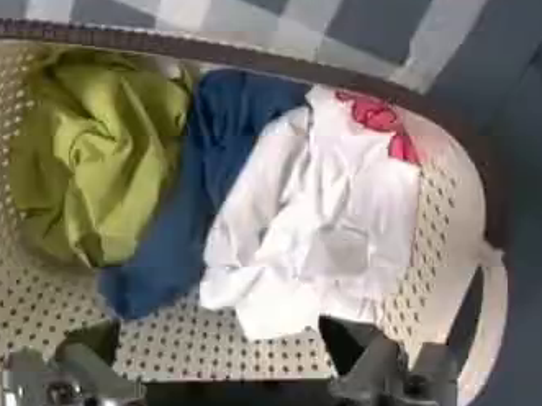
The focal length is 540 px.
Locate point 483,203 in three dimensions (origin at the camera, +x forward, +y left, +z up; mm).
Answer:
(369, -135, -1)

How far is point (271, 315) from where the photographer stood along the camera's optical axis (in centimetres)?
53.1

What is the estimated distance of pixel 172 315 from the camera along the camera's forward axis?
1.801 ft

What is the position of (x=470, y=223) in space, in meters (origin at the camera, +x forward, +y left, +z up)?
(0.392, -0.134, -0.014)

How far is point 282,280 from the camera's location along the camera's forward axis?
51.9 cm

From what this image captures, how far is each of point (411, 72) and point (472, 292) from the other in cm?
24.6

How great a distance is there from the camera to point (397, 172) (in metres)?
0.479

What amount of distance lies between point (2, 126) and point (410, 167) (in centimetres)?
36.9

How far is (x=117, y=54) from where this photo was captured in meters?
0.514

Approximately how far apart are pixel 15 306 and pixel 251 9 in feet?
1.190

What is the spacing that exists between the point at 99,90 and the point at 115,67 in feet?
0.123

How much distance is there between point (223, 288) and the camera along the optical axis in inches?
20.96

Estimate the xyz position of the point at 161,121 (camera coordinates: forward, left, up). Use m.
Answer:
(0.522, 0.109, 0.080)

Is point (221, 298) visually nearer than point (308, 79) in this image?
No

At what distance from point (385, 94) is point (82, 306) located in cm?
36.2

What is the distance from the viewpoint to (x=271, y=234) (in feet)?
1.695

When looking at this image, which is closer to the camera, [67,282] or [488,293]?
[488,293]

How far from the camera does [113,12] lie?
1.685ft

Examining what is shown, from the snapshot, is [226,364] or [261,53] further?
[226,364]

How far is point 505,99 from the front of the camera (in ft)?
1.836

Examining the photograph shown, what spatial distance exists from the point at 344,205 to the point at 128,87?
0.226 metres
